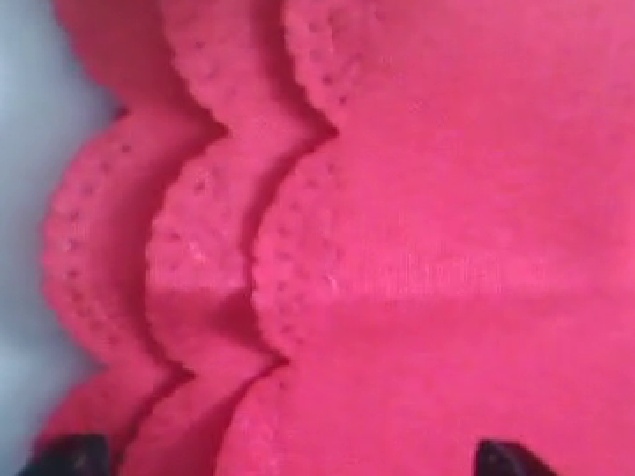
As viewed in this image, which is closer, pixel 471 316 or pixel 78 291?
pixel 78 291

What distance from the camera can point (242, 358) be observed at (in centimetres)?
12.4

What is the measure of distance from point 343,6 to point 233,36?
0.014 metres

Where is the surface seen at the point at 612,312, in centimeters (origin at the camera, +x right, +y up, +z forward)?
(5.3, -1.4, 15.8)

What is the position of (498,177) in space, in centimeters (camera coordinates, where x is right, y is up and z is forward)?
(2.7, 0.9, 13.0)

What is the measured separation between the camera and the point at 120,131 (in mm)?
110

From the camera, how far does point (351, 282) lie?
12.4 cm

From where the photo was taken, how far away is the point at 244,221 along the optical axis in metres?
0.113

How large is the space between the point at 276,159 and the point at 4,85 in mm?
35

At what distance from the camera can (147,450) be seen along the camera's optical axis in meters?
0.124

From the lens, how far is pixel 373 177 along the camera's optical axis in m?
0.119

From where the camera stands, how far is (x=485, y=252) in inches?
5.32

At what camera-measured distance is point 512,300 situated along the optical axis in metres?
0.144

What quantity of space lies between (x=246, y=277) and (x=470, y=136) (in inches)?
1.49

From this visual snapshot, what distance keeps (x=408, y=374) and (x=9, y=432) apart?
0.203ft

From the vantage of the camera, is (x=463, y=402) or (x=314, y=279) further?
(x=463, y=402)

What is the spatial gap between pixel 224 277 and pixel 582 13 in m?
0.062

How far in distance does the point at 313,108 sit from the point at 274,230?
0.017 meters

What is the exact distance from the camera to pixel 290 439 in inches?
5.29

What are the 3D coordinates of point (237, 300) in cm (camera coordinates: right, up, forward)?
(-1.1, -0.8, 11.6)
